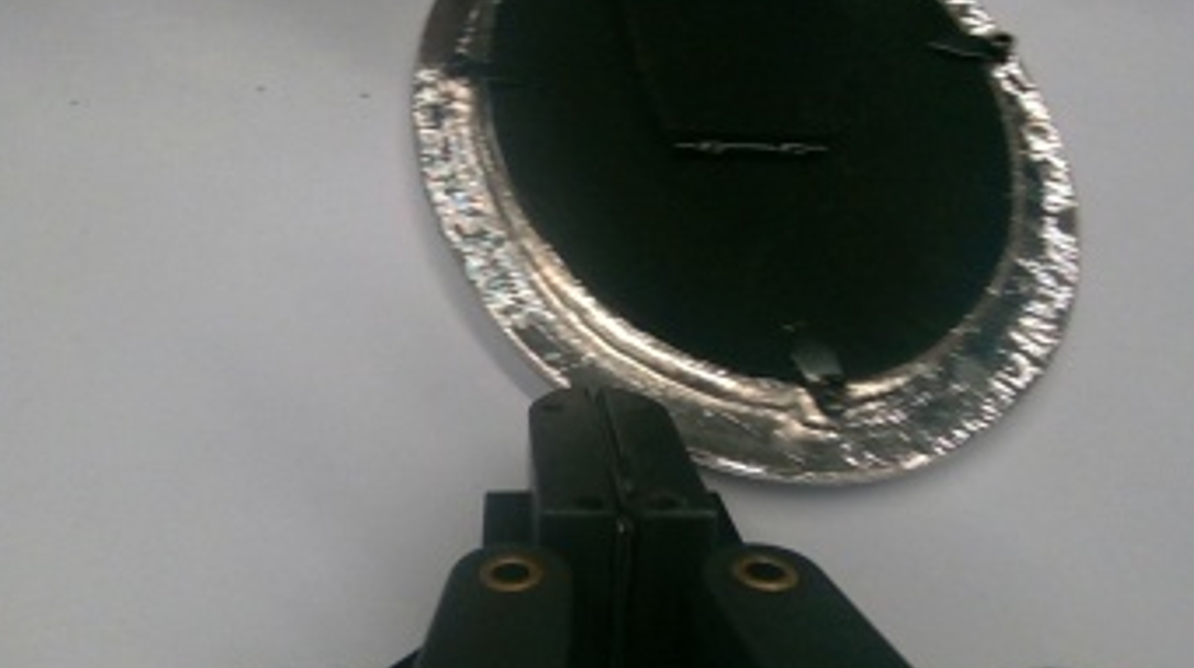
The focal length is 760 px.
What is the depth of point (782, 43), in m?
0.157
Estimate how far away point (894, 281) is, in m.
0.133
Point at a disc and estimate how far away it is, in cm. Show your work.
Location: (747, 194)
Edges: (442, 232), (1076, 232)
Apparent size = 1076 − 442 = 634 px
Real size ≈ 12.0 cm
Depth = focal length × real size / apparent size = 760 × 12.0 / 634 = 14.4 cm
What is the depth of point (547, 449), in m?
0.083
